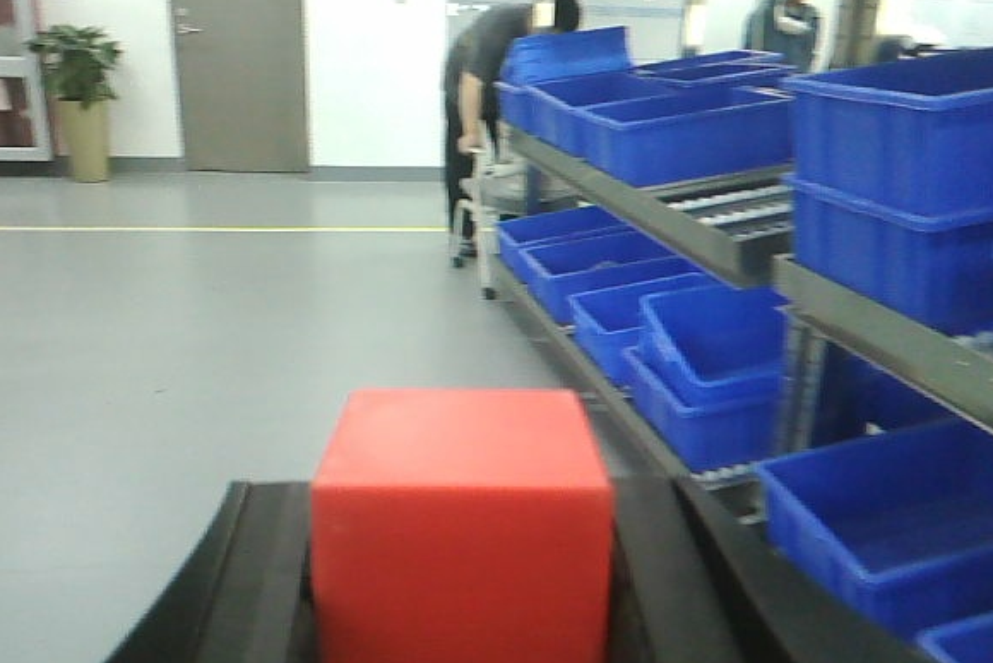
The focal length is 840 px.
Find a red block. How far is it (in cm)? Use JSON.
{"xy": [461, 545], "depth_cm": 9.1}
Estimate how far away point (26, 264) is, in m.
3.580
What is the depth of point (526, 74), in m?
2.742
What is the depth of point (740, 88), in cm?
226.0
